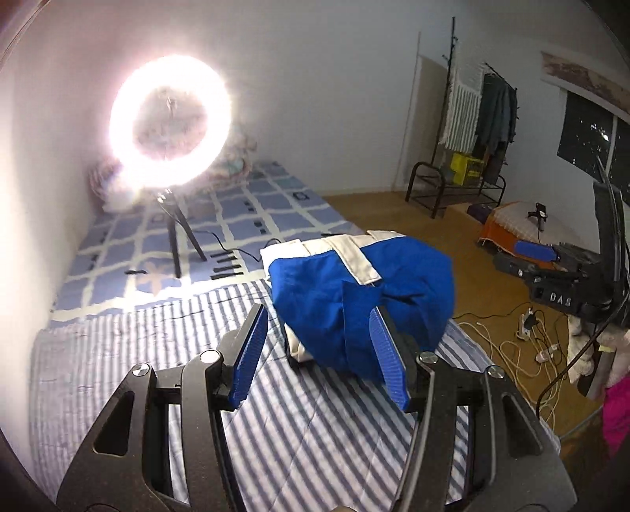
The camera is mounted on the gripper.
i need the depth for the spot at (420, 154)
Report lengths in m.
=> 2.10 m
From this vantage point, how far off is the spot at (310, 180), in m?
=> 1.68 m
Need depth of the spot at (454, 240) from the camera. Report lengths in m.
=> 1.46 m
What's the distance to the spot at (473, 119) from the camera position, in m?
=> 1.59 m
dist the spot at (239, 55) to the spot at (420, 154), in m?
=> 1.86 m
Estimate the true distance between the spot at (310, 180) and the spot at (251, 96). Report lengths in m.
=> 0.73 m
How far apart, point to point, are the spot at (248, 177) and the spot at (454, 240), in m?
=> 1.36 m
